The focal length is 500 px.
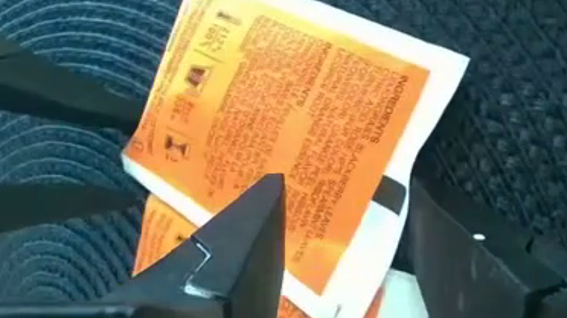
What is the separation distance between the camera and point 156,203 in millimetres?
136

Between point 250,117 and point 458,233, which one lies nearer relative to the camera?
point 458,233

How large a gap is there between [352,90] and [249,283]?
53mm

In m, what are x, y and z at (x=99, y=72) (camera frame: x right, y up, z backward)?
(-0.055, 0.026, -0.151)

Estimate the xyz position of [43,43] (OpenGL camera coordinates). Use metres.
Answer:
(-0.078, 0.038, -0.164)

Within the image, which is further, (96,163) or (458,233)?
(96,163)

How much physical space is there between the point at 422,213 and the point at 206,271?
0.048 metres

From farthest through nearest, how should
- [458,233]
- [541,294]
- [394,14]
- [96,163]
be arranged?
[96,163] > [394,14] > [458,233] > [541,294]

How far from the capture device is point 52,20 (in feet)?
0.528

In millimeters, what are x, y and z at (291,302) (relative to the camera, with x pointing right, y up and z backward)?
(2, -33, -117)

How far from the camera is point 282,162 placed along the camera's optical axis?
0.379 feet

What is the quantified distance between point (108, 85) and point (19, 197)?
0.039 metres

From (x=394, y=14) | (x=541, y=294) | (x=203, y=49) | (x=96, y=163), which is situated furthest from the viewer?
(x=96, y=163)

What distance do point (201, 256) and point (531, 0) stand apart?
0.075m

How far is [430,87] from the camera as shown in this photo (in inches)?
3.87

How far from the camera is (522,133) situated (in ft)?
0.299

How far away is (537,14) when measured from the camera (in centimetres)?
9.0

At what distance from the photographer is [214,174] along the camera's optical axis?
0.411 feet

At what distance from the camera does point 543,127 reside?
0.293 ft

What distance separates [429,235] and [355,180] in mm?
20

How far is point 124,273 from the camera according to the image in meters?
0.148

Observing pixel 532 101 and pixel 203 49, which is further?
pixel 203 49
